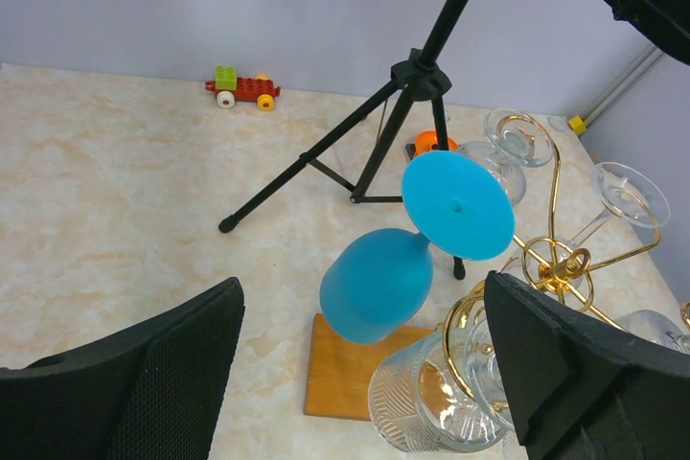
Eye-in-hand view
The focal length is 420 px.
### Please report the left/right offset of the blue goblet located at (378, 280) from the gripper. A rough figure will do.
right by 6 millimetres

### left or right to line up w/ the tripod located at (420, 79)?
right

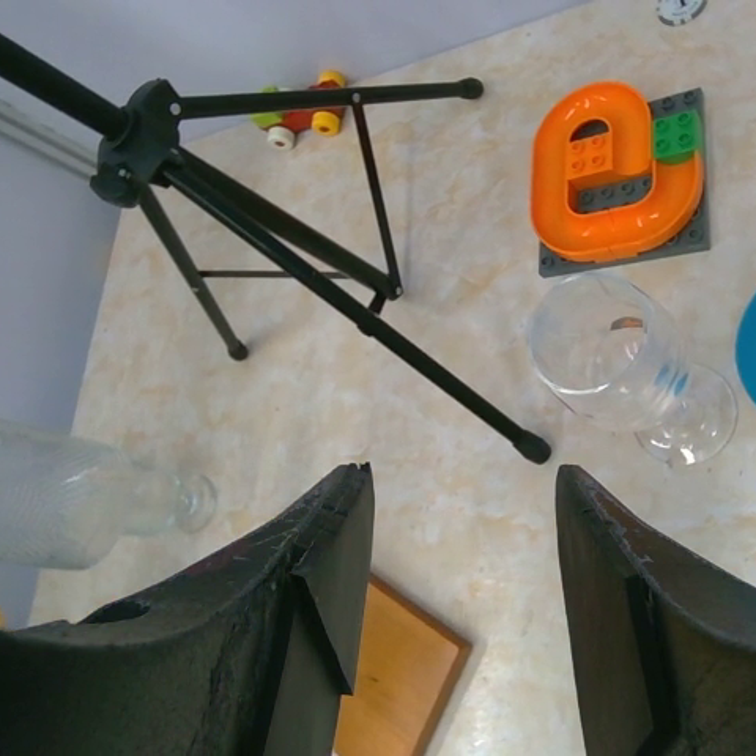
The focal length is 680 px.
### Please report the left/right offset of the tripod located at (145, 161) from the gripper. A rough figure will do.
left by 176 millimetres

